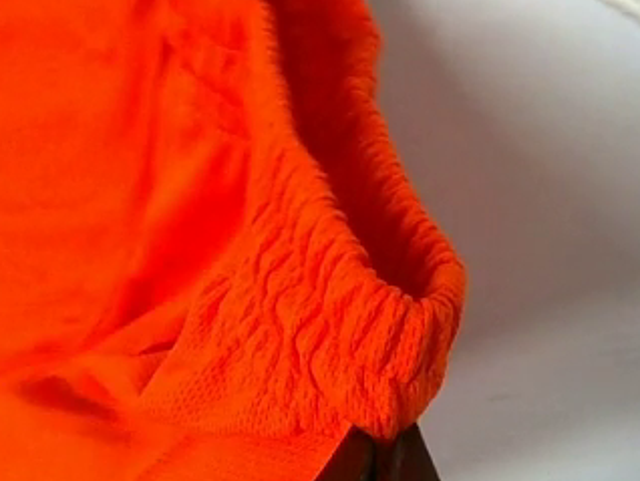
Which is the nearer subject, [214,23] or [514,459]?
[214,23]

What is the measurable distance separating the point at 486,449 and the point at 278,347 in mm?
160

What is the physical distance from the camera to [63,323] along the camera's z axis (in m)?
0.414

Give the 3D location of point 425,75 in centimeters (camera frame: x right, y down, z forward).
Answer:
(3.6, -5.5, 27.0)

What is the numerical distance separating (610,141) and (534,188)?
3.0 centimetres

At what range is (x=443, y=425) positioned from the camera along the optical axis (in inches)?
12.28

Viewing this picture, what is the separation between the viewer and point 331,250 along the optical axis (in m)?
0.166

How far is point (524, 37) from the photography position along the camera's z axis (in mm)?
247

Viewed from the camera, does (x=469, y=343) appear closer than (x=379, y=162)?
No

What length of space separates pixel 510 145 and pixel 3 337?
12.38 inches

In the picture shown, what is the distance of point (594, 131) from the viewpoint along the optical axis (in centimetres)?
24.2

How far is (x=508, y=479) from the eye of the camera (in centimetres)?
30.1

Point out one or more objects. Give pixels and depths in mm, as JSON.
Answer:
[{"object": "elastic", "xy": [351, 325], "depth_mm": 159}]

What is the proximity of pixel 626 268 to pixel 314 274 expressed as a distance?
128 mm

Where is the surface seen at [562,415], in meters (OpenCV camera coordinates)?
(0.090, 0.064, 0.278)

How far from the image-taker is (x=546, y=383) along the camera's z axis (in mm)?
278

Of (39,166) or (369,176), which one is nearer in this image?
(369,176)

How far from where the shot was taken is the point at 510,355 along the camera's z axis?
0.283 metres
